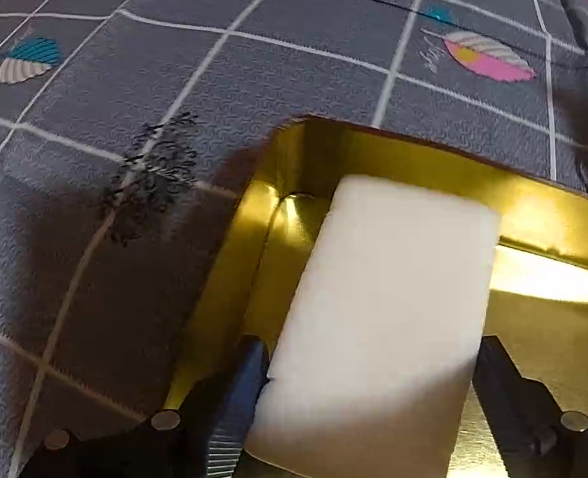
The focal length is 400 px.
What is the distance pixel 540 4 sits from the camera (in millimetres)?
260

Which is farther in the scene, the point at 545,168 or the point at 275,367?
the point at 545,168

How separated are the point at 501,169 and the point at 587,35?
0.260 metres

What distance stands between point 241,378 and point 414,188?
79 millimetres

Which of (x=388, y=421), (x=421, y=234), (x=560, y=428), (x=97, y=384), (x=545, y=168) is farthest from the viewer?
(x=545, y=168)

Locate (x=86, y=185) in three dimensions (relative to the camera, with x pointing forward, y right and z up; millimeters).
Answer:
(179, -106, 26)

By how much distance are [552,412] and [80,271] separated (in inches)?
7.15

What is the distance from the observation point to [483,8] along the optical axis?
0.245 meters

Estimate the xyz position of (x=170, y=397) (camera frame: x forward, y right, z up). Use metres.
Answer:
(0.100, -0.035, -0.043)

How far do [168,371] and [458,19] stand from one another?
11.12 inches

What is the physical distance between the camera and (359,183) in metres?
0.126

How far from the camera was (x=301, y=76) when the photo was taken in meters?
0.209

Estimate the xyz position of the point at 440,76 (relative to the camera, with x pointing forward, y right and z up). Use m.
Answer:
(0.212, 0.085, 0.099)

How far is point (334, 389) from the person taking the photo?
0.330 ft

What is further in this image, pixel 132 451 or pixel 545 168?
pixel 545 168

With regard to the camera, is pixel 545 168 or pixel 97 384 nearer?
pixel 97 384

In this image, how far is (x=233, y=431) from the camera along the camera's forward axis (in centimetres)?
8.6

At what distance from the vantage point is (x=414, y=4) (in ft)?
0.793

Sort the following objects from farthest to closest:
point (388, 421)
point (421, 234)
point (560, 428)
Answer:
point (421, 234)
point (388, 421)
point (560, 428)

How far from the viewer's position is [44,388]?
140mm

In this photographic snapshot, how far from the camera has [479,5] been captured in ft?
0.808

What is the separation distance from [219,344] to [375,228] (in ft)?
0.212

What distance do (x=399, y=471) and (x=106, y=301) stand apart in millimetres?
132
